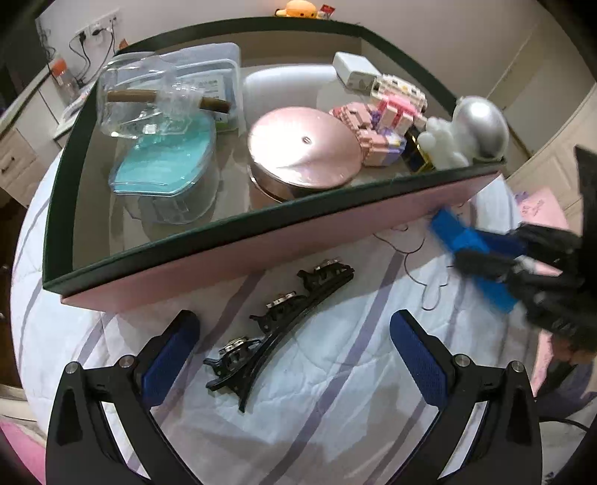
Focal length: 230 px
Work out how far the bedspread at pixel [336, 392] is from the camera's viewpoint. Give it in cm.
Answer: 10.1 cm
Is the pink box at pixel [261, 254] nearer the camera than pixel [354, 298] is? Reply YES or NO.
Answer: YES
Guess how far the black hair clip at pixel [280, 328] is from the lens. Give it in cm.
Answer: 10.5 cm
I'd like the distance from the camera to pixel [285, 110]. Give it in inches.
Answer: 3.5 in
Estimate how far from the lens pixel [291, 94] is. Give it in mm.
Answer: 173 mm
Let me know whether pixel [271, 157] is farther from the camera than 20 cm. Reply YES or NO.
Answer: NO
